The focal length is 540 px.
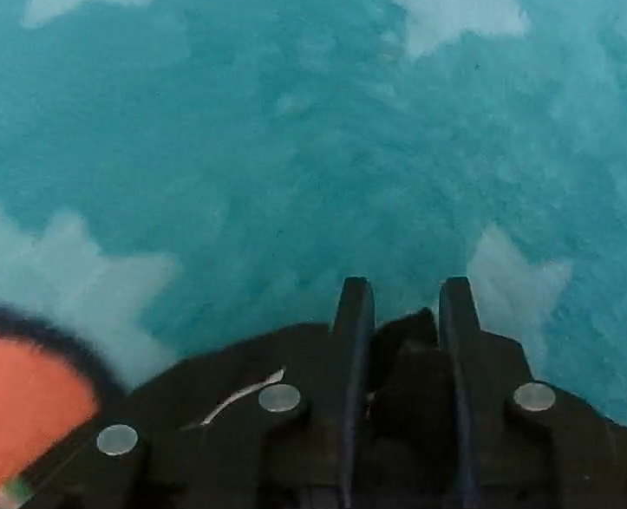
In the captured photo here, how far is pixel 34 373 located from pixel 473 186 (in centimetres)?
14.1

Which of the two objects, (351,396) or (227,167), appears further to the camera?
(227,167)

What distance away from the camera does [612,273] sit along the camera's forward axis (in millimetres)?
169

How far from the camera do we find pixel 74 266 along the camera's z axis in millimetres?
136

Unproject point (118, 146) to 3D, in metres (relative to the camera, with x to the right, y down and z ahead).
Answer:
(-0.054, -0.027, 0.137)

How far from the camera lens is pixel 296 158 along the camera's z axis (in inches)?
5.79

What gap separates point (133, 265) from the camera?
0.139 metres

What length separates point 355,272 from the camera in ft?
0.493

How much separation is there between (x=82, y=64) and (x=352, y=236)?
0.298 ft

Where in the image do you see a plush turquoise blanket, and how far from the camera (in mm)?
(256, 58), 145 mm

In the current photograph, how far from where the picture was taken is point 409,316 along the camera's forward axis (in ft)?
0.485

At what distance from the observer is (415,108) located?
154mm

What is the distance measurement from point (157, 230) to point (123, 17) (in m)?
0.061

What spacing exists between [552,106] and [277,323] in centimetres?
11.5

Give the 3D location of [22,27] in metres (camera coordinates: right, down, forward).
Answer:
(-0.087, -0.060, 0.129)

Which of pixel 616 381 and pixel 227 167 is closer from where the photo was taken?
pixel 227 167

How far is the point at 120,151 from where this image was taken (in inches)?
5.41
